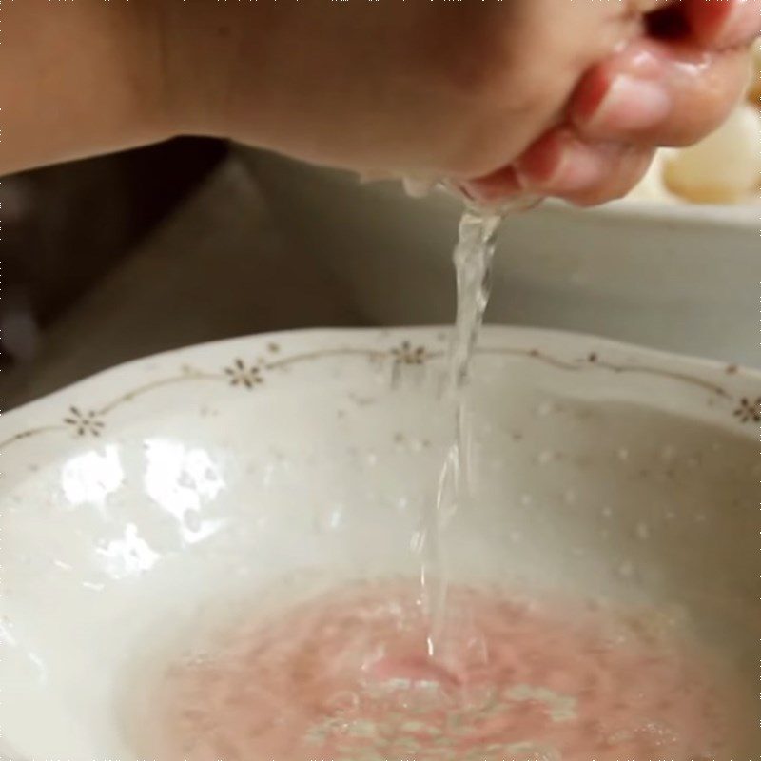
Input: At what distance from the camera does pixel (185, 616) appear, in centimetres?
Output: That's 38 centimetres.
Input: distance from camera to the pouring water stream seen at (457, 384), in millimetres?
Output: It's 387 millimetres away.
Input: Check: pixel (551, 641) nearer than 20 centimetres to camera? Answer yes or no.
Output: no
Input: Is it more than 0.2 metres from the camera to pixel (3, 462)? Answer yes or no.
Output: yes
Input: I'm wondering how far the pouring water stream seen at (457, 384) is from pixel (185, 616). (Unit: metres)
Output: It comes to 0.07 metres.
